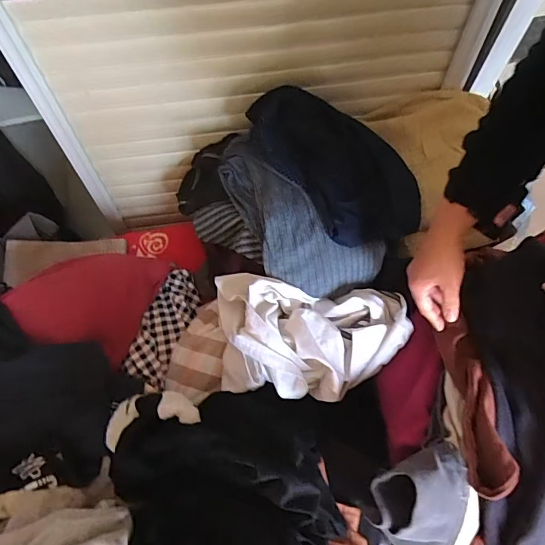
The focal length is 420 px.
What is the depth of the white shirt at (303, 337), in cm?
68.2
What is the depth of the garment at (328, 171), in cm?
71.7
